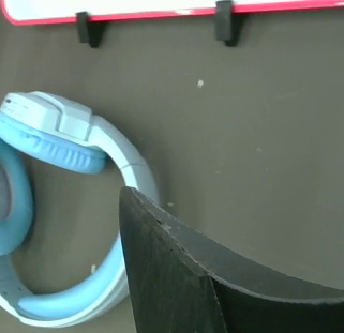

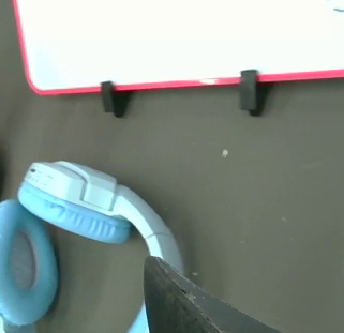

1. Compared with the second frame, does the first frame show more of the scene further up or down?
down
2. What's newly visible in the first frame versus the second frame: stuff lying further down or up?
down
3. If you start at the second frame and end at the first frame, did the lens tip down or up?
down
